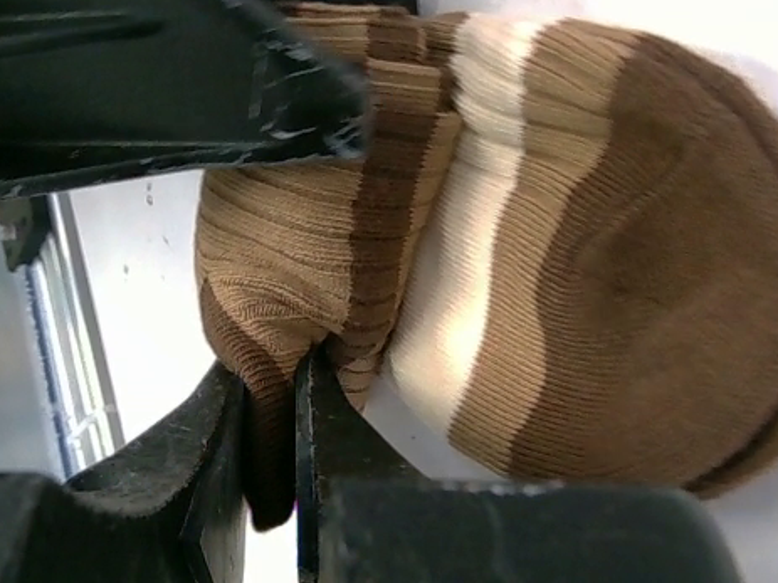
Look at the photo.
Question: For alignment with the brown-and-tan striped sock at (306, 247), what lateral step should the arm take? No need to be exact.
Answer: From here, 6 millimeters to the right.

